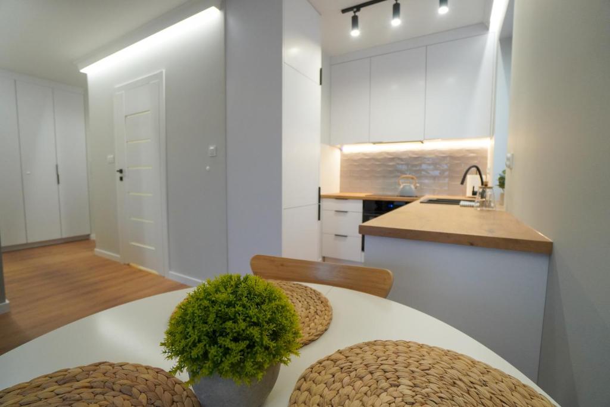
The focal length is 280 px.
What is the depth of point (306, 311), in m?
0.686
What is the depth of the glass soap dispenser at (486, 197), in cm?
184.1
